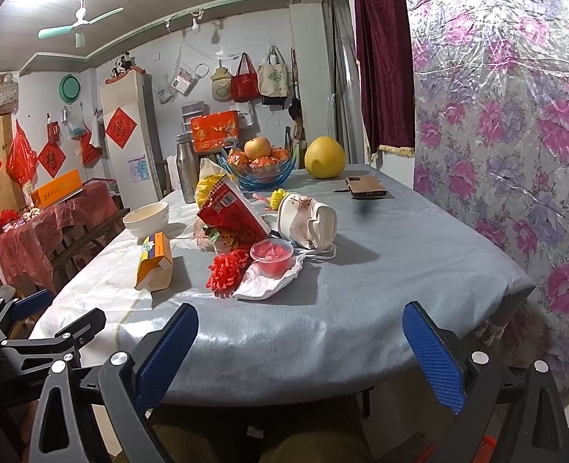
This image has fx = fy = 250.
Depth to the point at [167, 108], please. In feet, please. Around 7.8 feet.
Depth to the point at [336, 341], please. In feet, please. Around 0.8 feet.
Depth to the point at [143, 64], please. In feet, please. Around 6.9 feet.
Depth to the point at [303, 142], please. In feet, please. Around 8.3 feet.
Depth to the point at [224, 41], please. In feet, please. Around 6.9 feet.
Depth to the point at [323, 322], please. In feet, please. Around 0.8 feet.
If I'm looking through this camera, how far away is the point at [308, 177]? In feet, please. Roughly 2.7 feet.
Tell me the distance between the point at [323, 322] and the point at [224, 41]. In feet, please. That's roughly 9.5 feet.
